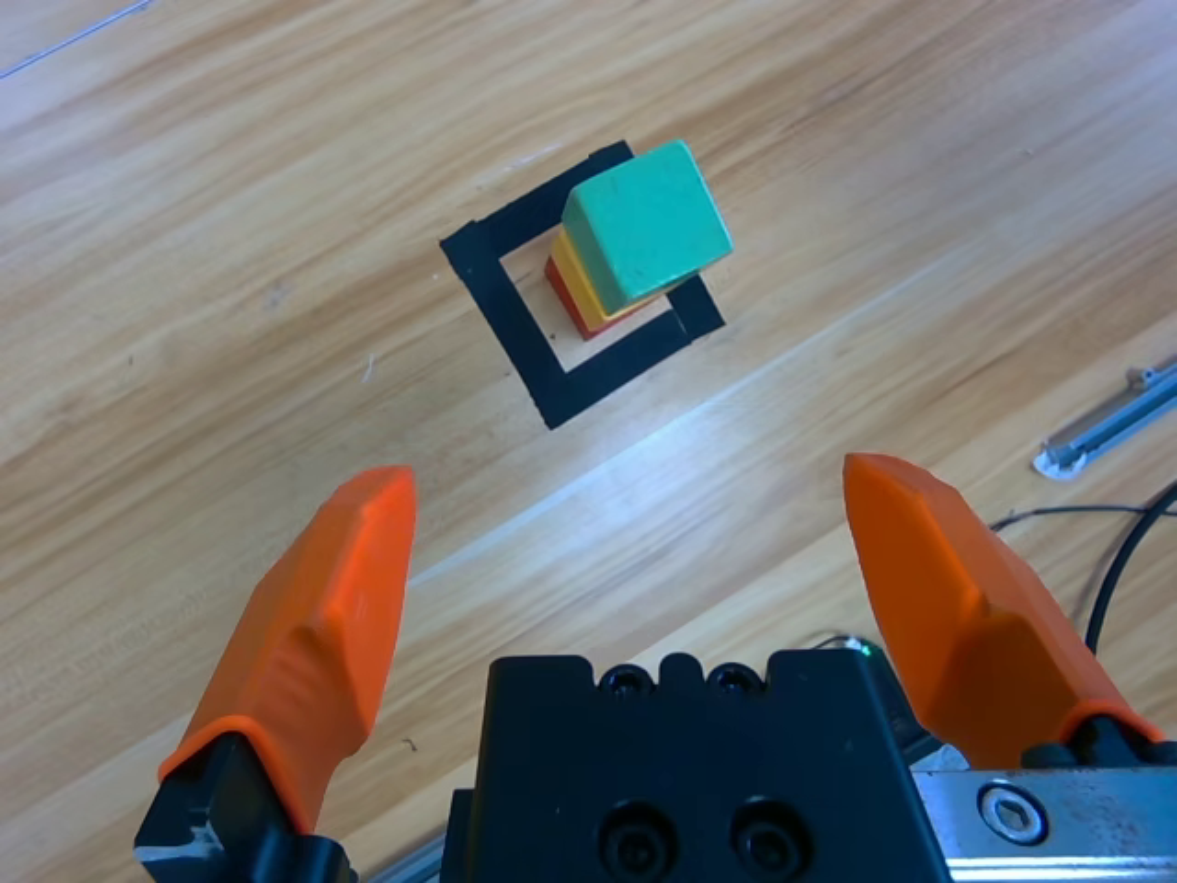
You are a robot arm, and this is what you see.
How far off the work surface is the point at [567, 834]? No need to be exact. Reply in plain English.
Its height is 29 centimeters.
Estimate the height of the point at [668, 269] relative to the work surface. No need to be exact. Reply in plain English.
It's 12 centimeters up.
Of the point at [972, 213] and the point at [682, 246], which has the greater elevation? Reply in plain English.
It's the point at [682, 246].
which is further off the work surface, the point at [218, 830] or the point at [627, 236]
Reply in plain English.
The point at [218, 830] is higher.
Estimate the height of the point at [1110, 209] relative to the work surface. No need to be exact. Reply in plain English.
Its height is 0 centimeters.
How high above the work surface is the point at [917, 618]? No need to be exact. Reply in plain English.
Its height is 25 centimeters.
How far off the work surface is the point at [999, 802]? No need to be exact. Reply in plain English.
Its height is 29 centimeters.
